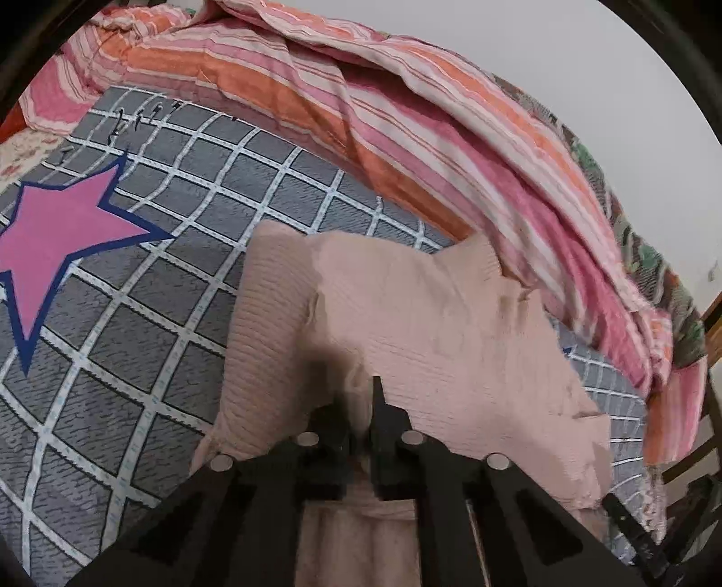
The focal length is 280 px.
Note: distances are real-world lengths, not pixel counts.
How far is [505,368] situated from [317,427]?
0.629 ft

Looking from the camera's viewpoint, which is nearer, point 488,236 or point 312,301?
point 312,301

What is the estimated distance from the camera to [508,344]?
22.6 centimetres

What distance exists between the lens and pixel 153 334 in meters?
0.104

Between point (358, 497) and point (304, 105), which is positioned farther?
point (304, 105)

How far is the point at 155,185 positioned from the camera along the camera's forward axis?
15.3cm

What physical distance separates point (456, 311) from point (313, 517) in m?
0.177

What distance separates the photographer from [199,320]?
0.403 ft

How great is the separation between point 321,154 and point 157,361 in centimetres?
22.2

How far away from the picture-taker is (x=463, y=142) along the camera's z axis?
21.2 cm

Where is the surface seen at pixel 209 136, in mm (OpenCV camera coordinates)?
(-120, -145, 169)

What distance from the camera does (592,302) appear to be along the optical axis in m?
0.267

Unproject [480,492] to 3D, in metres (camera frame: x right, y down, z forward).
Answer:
(0.035, 0.051, 0.062)

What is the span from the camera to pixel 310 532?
0.079 m

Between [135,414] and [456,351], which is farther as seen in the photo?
[456,351]

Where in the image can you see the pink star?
(59, 239)

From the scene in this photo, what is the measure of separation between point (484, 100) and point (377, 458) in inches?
12.14

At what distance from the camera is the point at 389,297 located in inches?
7.24
